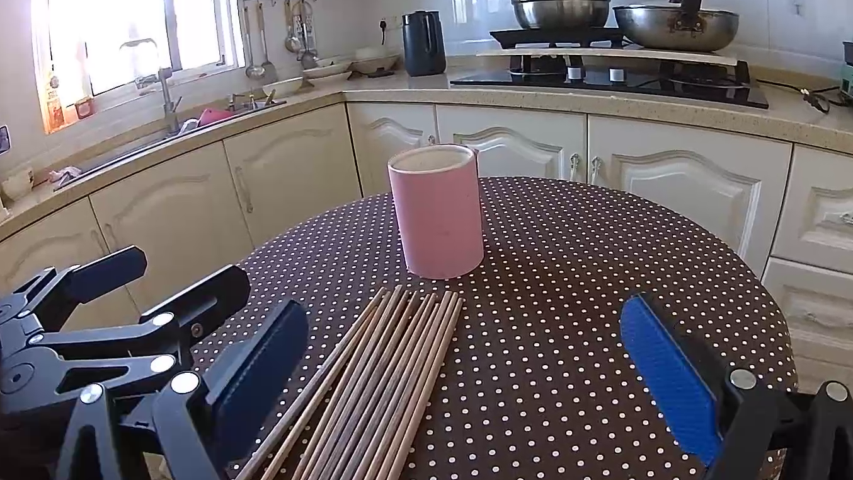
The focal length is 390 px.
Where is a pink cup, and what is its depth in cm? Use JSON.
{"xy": [436, 197], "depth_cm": 33.8}
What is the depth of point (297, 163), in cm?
112.1
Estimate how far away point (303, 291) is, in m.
0.363
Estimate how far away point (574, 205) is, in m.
0.485
